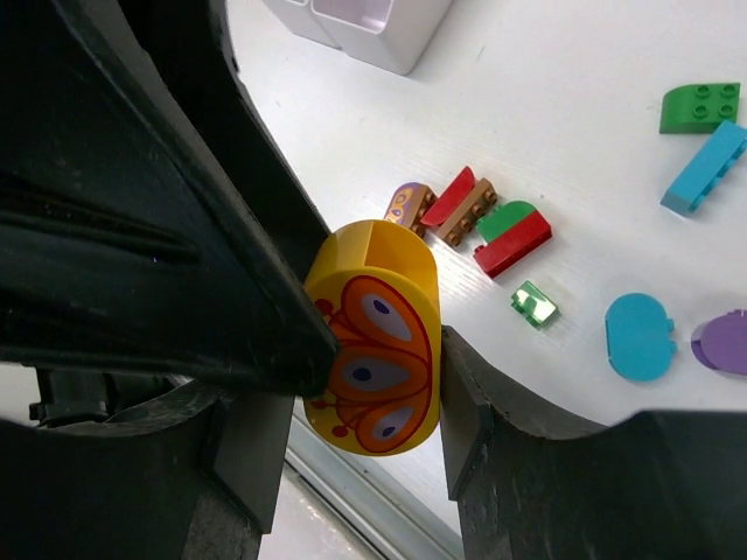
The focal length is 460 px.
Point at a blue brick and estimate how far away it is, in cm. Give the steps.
Location: (706, 166)
Edge pixels: (692, 157), (719, 179)
Span in pixels = √((719 − 692)² + (179 − 157)²) = 35 px
Actual span ≈ 2.5 cm
Depth = focal length × actual span / span in pixels = 460 × 2.5 / 35 = 32.9 cm
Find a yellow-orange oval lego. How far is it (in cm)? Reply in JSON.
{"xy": [374, 351], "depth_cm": 11.2}
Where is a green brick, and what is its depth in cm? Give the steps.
Location: (698, 107)
Edge pixels: (699, 84), (699, 133)
Span in pixels = 133 − 84 = 49 px
Actual span ≈ 3.6 cm
Depth = focal length × actual span / span in pixels = 460 × 3.6 / 49 = 33.8 cm
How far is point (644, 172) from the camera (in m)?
0.370
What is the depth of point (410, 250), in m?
0.127
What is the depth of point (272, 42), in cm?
55.4
